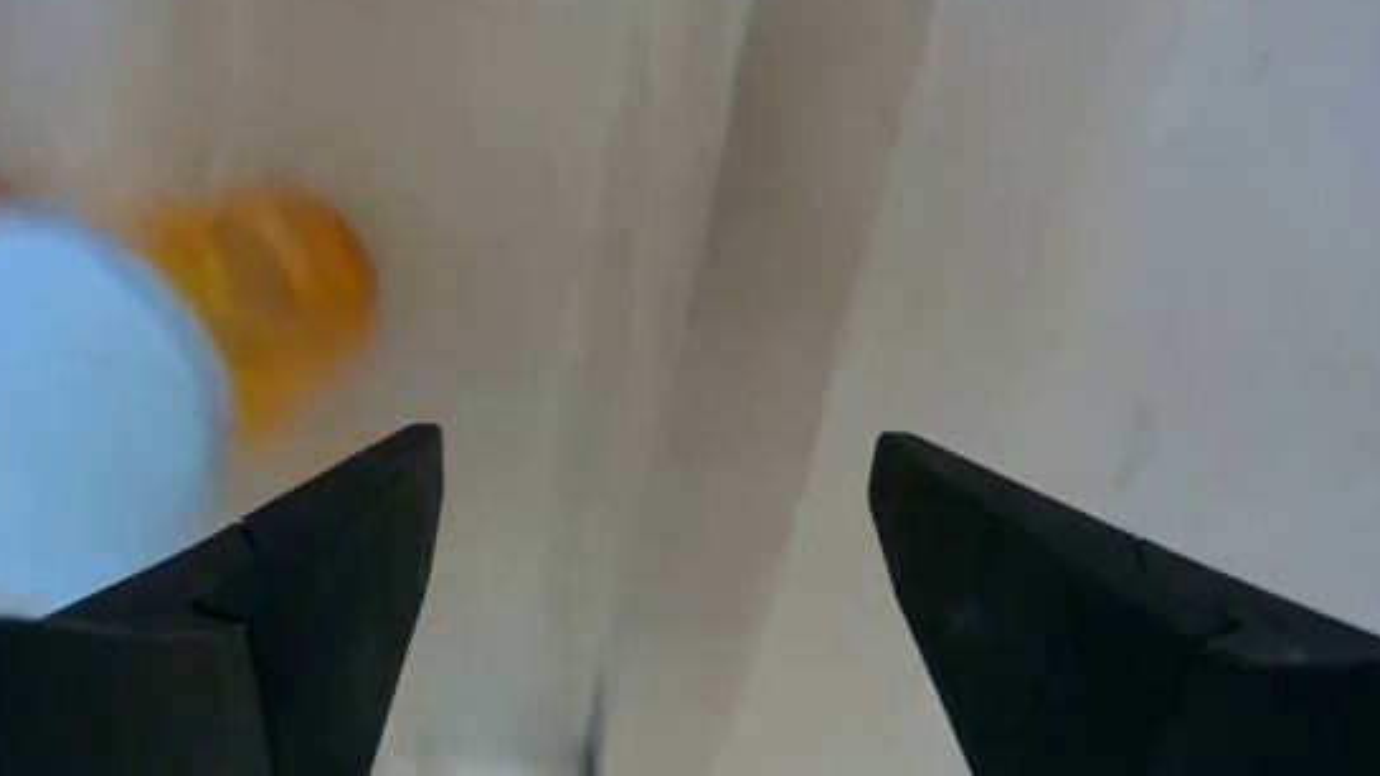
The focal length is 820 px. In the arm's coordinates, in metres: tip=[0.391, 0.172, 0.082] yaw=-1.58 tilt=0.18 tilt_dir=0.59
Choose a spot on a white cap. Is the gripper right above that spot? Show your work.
White cap: at (8, 394)
Spot straight below the gripper: (667, 336)
Error right in the image: about -0.066 m
Error up in the image: about 0.018 m (measured parallel to the ground, though from here the point appears below the landing spot)
Image right, in the arm's axes = (cos(yaw), sin(yaw)) = (cos(-1.58), sin(-1.58)) = (-0.009, -1.000)
Image up, in the arm's axes = (-sin(yaw), cos(yaw)) = (1.000, -0.009)
Move = error right * image right + error up * image up = -0.066 * (-0.009, -1.000) + 0.018 * (1.000, -0.009) = (0.019, 0.066) m
Goal = tip + move = (0.391, 0.172) + (0.019, 0.066) = (0.410, 0.238) m
Length of the move = sqrt(0.019^2 + 0.066^2) = 0.069 m
Lined up (within 0.02 m)? 0.069 >= 0.02, so no
